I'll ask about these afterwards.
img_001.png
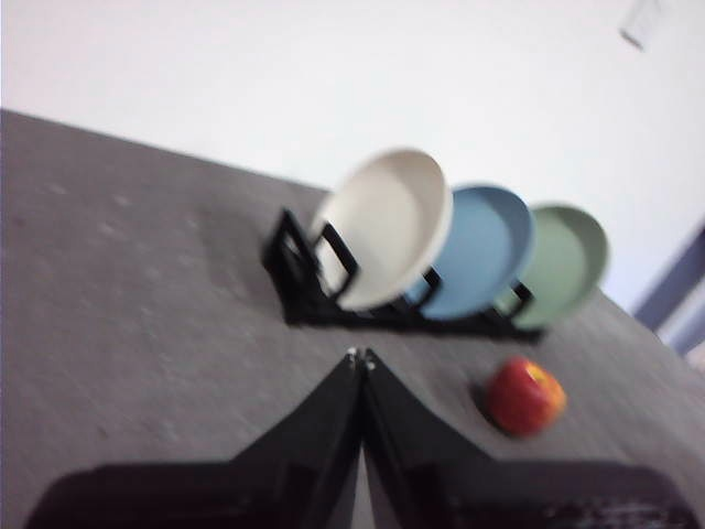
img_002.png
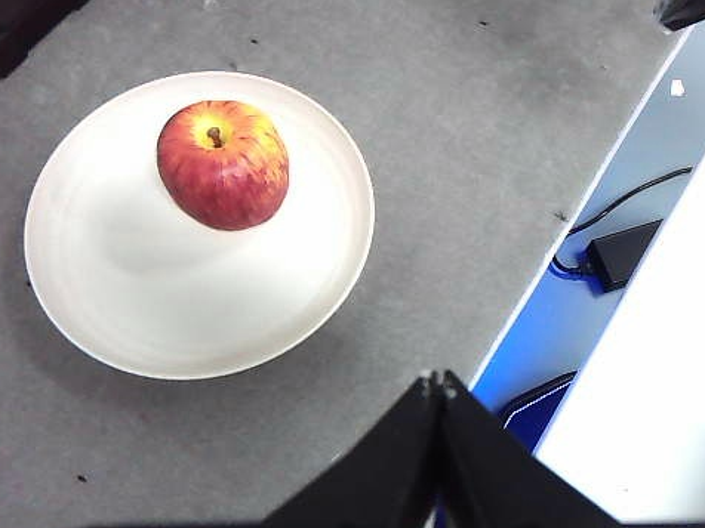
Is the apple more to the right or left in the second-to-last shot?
Right
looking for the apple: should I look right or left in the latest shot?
Left
